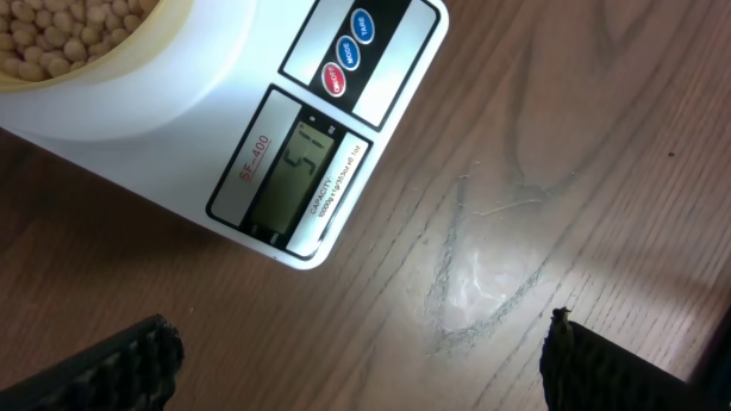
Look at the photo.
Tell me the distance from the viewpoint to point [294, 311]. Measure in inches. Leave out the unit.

8.2

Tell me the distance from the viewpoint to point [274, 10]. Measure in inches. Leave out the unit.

6.8

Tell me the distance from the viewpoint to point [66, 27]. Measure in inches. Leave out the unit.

6.8

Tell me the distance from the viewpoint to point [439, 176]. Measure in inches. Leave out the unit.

8.4

